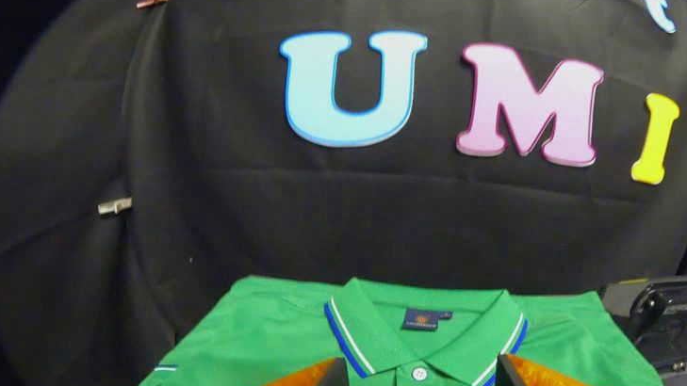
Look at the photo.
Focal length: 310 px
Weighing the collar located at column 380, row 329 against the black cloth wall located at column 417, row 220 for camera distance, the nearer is the collar.
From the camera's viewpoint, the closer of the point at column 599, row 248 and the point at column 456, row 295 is the point at column 456, row 295.
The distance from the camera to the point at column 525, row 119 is 24.7 inches.
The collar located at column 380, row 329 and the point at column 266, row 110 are 26.1 inches apart.
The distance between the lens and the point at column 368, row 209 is 29.3 inches.
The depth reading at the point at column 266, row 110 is 28.5 inches.
